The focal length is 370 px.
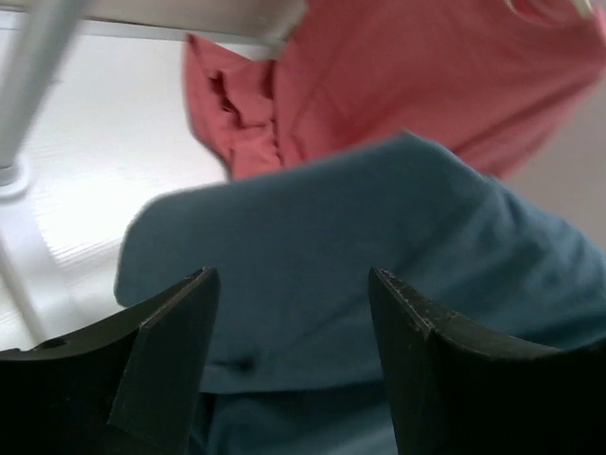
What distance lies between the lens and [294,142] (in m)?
0.586

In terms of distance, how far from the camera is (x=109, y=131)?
40.1 centimetres

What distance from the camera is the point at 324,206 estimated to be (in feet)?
0.613

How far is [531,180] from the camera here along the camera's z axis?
2.100 ft

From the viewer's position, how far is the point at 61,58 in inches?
8.09

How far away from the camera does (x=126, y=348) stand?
0.076 metres

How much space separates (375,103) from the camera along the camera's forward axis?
54.6 centimetres

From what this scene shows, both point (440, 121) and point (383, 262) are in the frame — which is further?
point (440, 121)

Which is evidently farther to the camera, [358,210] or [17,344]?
[17,344]

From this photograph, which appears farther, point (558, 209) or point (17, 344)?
point (558, 209)

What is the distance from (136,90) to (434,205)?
41.2cm

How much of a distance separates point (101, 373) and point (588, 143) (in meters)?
0.724

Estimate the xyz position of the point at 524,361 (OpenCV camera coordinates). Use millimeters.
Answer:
(26, 15, 43)

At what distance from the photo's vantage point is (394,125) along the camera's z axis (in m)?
0.521

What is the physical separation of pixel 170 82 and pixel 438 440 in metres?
0.521

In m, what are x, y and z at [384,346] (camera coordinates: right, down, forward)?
(0.026, 0.037, 0.119)

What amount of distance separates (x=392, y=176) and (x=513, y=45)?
363mm
